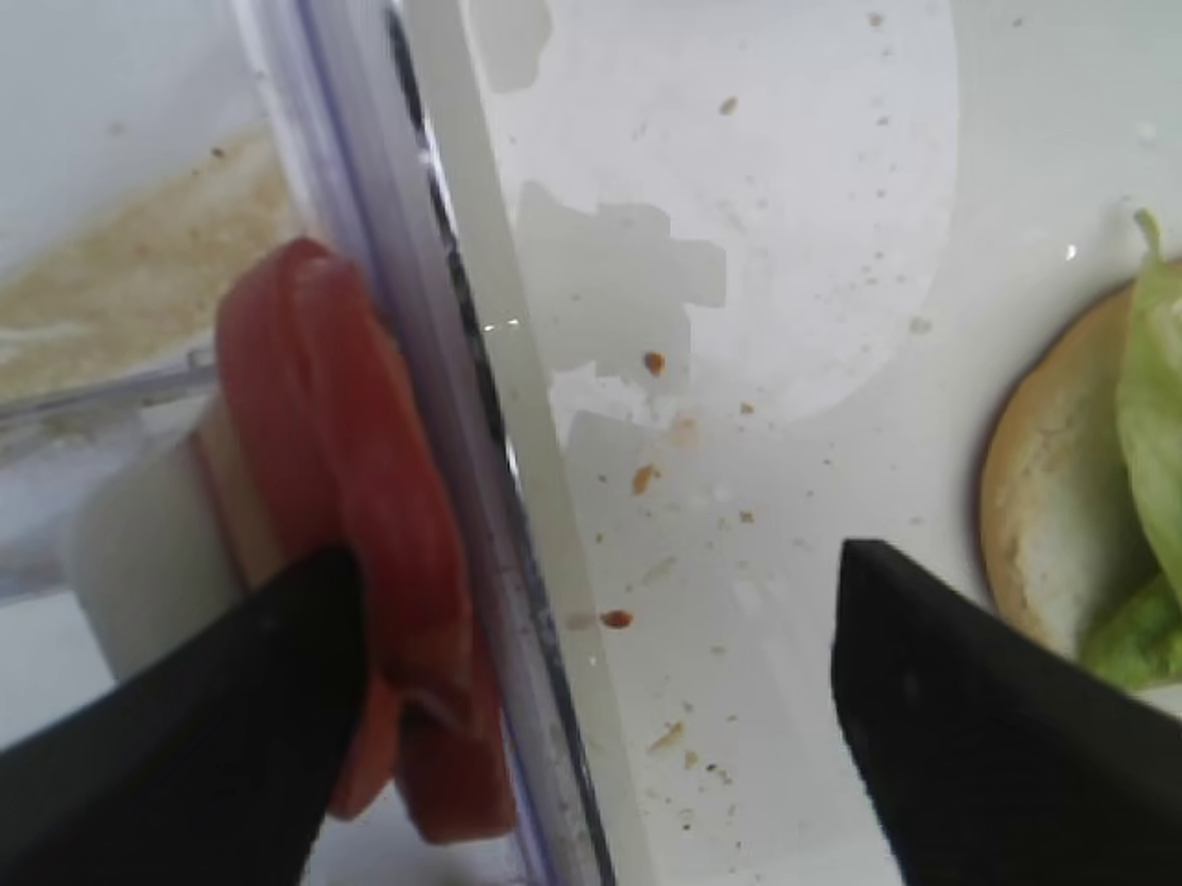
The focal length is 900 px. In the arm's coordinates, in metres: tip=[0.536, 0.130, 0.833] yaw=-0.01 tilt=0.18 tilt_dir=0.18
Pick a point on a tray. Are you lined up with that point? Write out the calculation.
Tray: pixel (776, 277)
Spot straight below the gripper: (548, 460)
Error right in the picture ≈ 0.042 m
Error up in the picture ≈ 0.033 m
Picture right, in the arm's axes = (cos(yaw), sin(yaw)) = (cos(-0.01), sin(-0.01)) = (1.000, -0.010)
Picture up, in the arm's axes = (-sin(yaw), cos(yaw)) = (0.010, 1.000)
Move = error right × picture right + error up × picture up = 0.042 × (1.000, -0.010) + 0.033 × (0.010, 1.000) = (0.042, 0.033) m
Goal = tip + move = (0.536, 0.130) + (0.042, 0.033) = (0.578, 0.163) m
Length of the move = √(0.042² + 0.033²) = 0.053 m
Lined up (within 0.02 m)? 0.053 ≥ 0.02, so no
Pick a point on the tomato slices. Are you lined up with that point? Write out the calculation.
Tomato slices: pixel (410, 536)
Spot straight below the gripper: (548, 460)
Error right in the picture ≈ -0.024 m
Error up in the picture ≈ 0.019 m, ignoring height (the point only appears below the landing spot because of the viewpoint)
Picture right, in the arm's axes = (cos(yaw), sin(yaw)) = (cos(-0.01), sin(-0.01)) = (1.000, -0.010)
Picture up, in the arm's axes = (-sin(yaw), cos(yaw)) = (0.010, 1.000)
Move = error right × picture right + error up × picture up = -0.024 × (1.000, -0.010) + 0.019 × (0.010, 1.000) = (-0.024, 0.019) m
Goal = tip + move = (0.536, 0.130) + (-0.024, 0.019) = (0.512, 0.149) m
Length of the move = √((-0.024)² + 0.019²) = 0.031 m
Lined up (within 0.02 m)? 0.031 ≥ 0.02, so no
